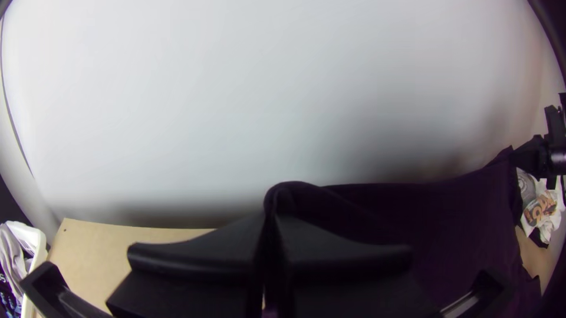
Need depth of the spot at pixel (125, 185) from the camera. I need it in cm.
33.2 centimeters
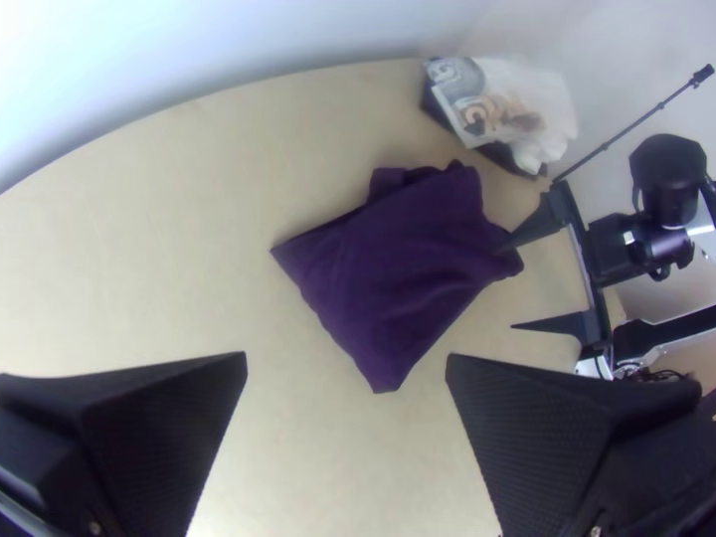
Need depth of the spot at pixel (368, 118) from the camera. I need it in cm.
48.4 centimeters
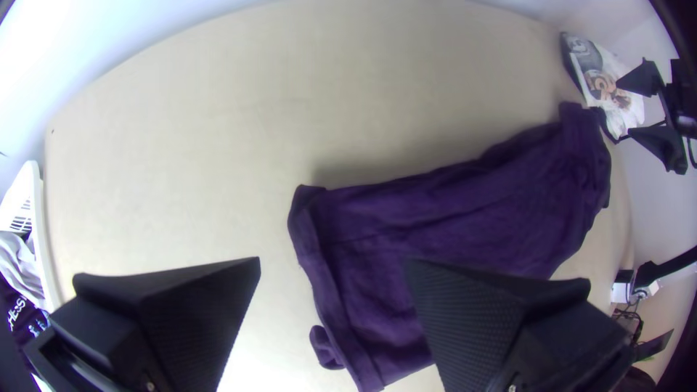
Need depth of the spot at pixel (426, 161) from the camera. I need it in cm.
21.7 centimeters
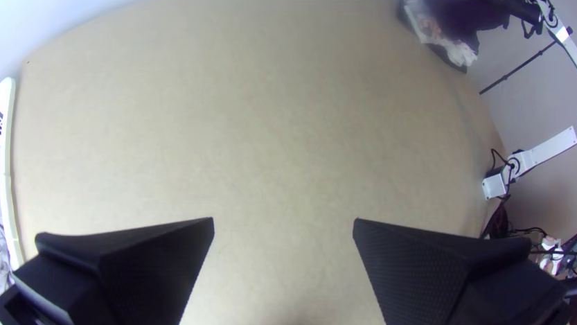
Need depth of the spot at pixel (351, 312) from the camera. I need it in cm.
28.2 centimeters
